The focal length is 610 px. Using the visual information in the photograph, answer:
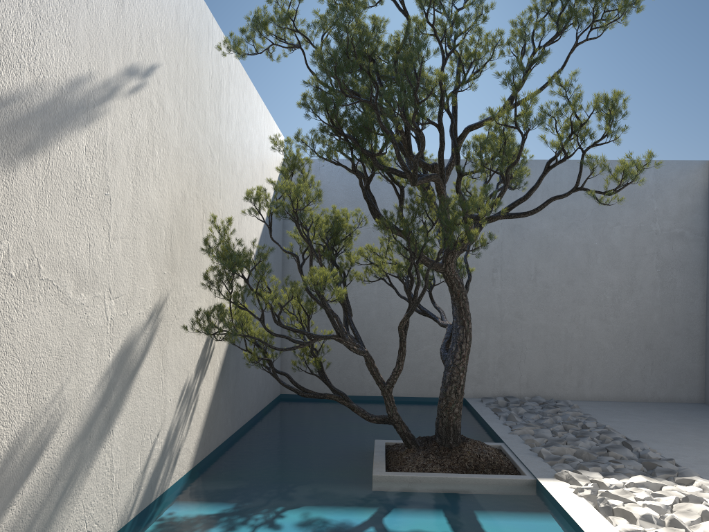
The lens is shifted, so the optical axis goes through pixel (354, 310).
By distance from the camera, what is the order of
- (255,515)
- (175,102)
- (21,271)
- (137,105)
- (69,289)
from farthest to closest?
(175,102) → (255,515) → (137,105) → (69,289) → (21,271)

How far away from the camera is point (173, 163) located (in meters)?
3.43

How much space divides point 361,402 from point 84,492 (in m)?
4.62

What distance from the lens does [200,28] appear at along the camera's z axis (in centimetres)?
389

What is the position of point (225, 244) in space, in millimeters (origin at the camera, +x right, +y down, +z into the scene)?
(-672, -345, 3187)

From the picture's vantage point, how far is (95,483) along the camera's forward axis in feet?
8.37

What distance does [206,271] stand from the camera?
10.9 ft

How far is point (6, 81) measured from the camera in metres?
1.92

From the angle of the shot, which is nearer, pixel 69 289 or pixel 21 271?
pixel 21 271

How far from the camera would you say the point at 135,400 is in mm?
2954

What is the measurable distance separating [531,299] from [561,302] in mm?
339

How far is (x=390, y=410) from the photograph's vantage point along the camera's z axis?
414cm

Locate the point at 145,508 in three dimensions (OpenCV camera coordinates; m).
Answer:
(-1.06, 1.00, 3.10)

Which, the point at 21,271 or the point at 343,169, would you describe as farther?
the point at 343,169

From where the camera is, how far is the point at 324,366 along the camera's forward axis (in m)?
7.15

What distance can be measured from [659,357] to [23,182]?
6.80m

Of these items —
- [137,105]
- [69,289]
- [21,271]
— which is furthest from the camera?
[137,105]

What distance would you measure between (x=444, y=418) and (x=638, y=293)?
4.01 metres

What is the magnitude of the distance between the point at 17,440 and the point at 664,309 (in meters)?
6.80

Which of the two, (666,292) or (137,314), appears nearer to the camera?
(137,314)

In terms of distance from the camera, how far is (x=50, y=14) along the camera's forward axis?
7.08 ft

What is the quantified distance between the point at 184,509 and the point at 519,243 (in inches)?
199

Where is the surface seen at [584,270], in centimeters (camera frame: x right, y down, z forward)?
(263, -46, 701)
